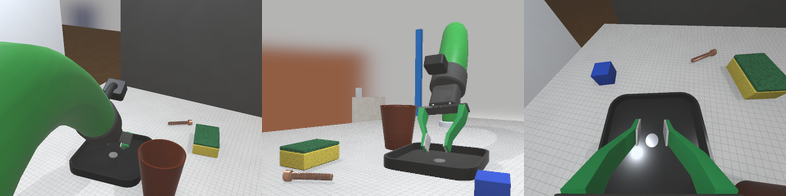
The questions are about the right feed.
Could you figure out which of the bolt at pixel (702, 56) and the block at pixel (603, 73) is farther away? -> It's the bolt.
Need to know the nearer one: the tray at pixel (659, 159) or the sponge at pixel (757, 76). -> The tray.
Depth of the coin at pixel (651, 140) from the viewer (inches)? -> I'd say 5.8 in.
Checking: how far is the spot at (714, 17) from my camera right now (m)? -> Its depth is about 0.390 m.
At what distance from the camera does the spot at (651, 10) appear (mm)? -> Maybe 410 mm.
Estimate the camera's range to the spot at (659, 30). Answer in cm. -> Looks like 32.3 cm.
